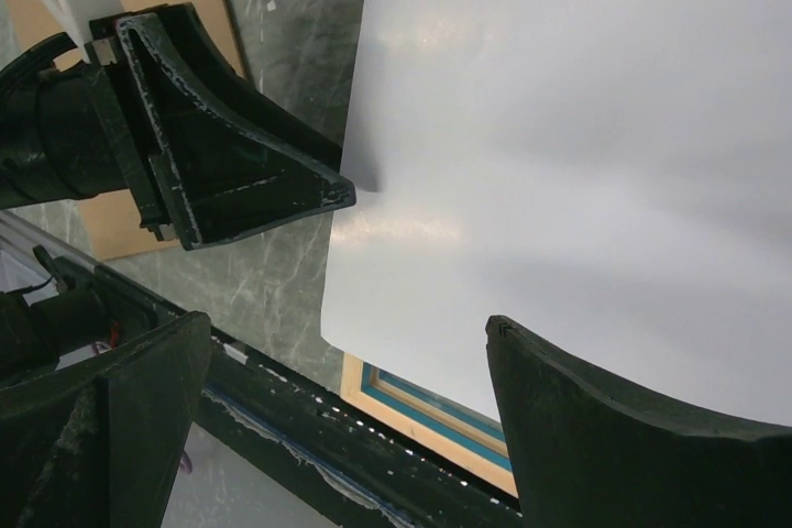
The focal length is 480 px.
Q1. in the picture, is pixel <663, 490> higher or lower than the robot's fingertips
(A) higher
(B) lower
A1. B

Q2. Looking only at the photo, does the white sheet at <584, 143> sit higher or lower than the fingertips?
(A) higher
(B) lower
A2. A

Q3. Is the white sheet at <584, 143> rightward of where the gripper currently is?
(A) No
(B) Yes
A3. B

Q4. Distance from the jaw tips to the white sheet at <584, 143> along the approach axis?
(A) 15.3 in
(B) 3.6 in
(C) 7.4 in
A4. B

